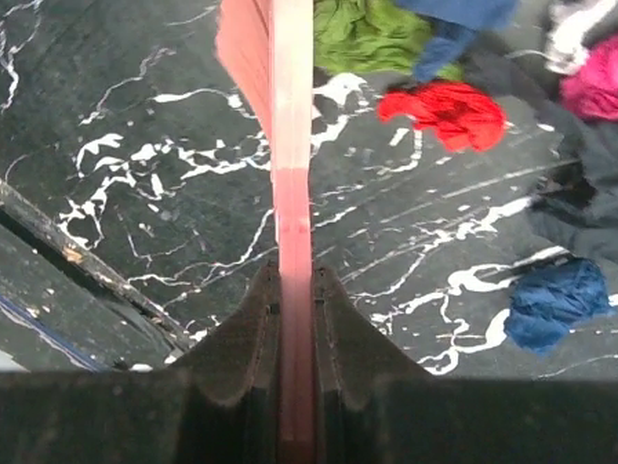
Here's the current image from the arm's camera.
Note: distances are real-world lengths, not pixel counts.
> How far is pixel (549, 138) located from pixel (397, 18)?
approx. 8.9 centimetres
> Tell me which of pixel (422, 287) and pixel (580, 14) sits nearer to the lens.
pixel (580, 14)
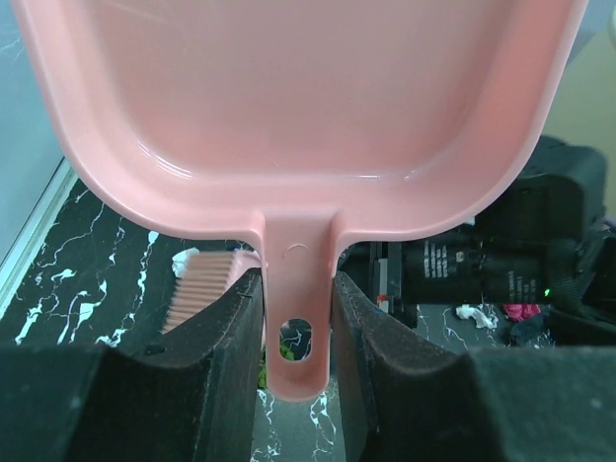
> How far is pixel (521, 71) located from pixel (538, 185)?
approx. 13.4 centimetres
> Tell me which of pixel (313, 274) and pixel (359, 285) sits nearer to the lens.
pixel (313, 274)
